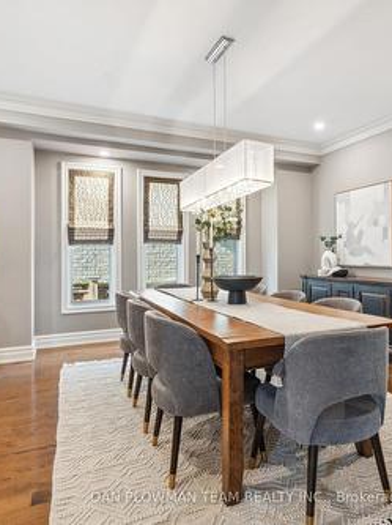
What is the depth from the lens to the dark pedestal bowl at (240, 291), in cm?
274.2
